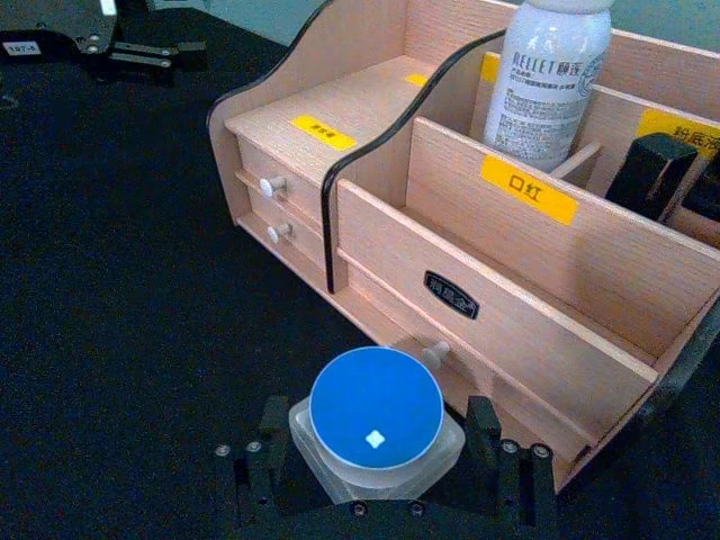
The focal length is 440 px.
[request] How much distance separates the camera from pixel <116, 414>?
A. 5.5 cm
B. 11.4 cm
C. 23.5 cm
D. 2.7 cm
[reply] C
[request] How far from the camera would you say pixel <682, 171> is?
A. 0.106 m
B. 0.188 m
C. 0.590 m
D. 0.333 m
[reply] B
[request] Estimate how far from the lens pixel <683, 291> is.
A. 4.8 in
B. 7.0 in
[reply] B
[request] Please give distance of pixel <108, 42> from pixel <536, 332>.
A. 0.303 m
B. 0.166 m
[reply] A
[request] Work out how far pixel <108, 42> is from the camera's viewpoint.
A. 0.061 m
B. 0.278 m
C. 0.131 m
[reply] B
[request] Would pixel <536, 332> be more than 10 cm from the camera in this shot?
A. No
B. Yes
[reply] B
